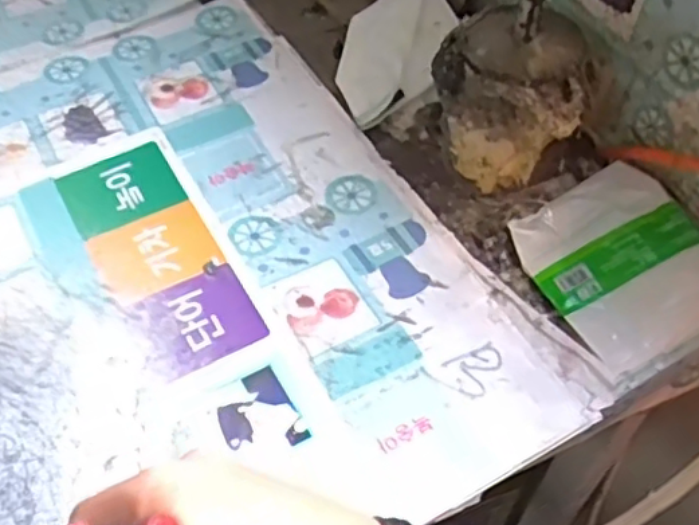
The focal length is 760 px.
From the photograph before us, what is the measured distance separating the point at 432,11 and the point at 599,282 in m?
0.283

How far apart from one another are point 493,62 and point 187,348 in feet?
0.927

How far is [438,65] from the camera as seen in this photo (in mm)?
546

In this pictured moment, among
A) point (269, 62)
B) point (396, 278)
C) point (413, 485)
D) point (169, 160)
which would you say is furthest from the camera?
point (269, 62)

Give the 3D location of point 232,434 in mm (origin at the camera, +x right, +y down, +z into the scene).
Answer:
(-73, 107, 472)

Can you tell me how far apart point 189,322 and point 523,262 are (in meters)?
0.242

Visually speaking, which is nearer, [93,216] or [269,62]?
[93,216]

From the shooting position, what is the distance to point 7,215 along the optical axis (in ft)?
1.907

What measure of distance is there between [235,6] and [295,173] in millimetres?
234

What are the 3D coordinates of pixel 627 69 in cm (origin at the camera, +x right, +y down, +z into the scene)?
(20.9, -14.5, 57.3)

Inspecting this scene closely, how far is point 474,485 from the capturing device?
0.454 meters

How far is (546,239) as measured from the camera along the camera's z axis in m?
0.548

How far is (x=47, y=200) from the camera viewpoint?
0.588m

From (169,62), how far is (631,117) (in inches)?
15.88

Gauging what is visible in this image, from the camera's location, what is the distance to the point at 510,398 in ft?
1.597

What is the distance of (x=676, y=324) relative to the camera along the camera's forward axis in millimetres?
516

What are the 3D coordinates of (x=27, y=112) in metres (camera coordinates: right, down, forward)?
(-0.281, -0.131, 0.658)

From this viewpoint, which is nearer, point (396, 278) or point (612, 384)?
point (612, 384)

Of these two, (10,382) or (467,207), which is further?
(467,207)

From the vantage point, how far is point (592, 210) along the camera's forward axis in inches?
21.74

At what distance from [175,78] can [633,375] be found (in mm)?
456

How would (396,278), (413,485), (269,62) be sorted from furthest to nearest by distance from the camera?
1. (269,62)
2. (396,278)
3. (413,485)

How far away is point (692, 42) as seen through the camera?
513 millimetres
